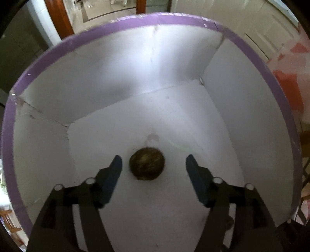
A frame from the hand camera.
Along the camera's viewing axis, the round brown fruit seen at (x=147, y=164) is 140 mm out.
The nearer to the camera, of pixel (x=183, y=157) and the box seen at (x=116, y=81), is the box seen at (x=116, y=81).
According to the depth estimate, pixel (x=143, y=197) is 149 mm from the camera.
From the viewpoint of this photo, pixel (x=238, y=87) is 128 mm away.
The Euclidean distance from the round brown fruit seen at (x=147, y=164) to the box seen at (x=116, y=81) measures 110 mm.
